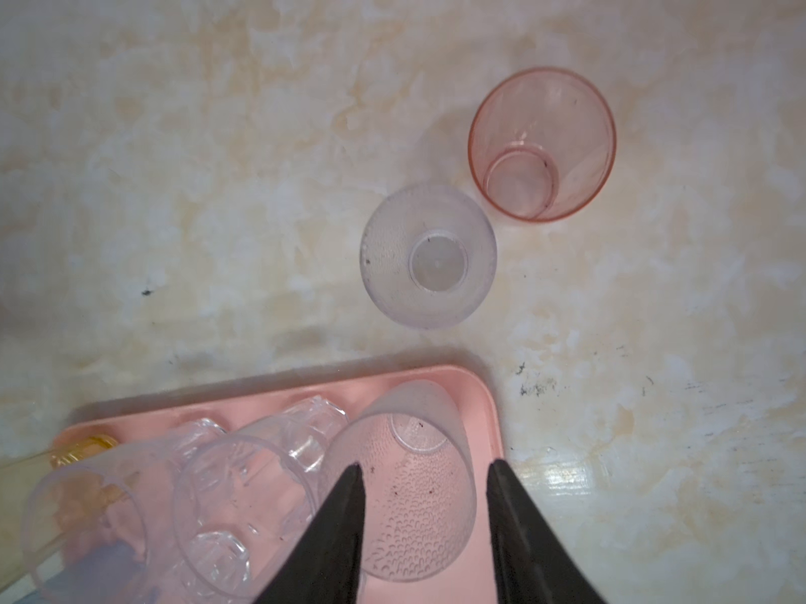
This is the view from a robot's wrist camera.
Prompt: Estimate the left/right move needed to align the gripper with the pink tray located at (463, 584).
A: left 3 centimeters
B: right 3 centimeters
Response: B

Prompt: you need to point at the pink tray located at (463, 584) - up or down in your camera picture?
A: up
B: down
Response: B

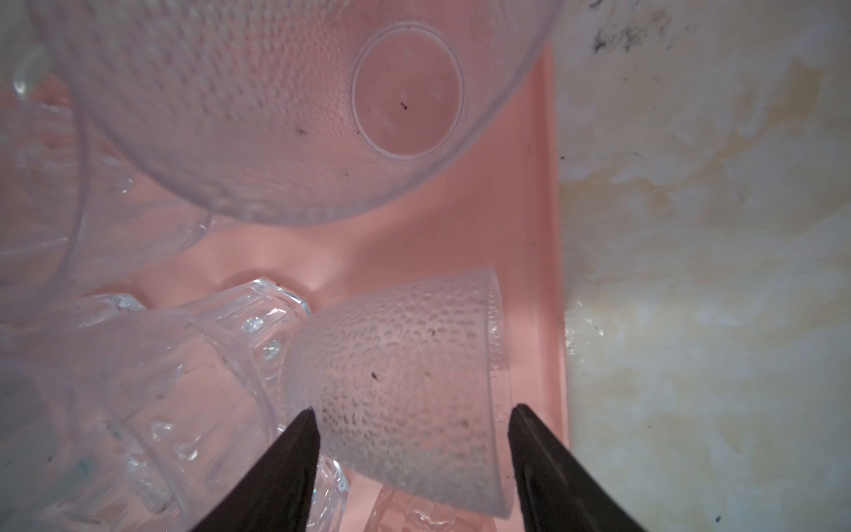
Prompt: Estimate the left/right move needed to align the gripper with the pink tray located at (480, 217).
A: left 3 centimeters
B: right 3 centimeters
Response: B

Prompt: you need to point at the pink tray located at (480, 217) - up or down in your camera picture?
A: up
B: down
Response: A

